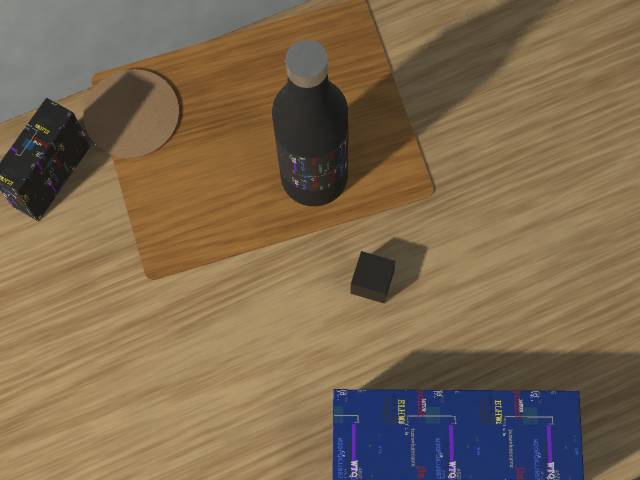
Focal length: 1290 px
Of the coaster at (131, 114) and the bottle at (311, 128), the camera is farther from the coaster.
The direct distance between the bottle at (311, 128) and the coaster at (131, 114) works out to 24.0 cm.
The box at (42, 159) lies at a distance from the block at (372, 277) of about 29.3 cm.
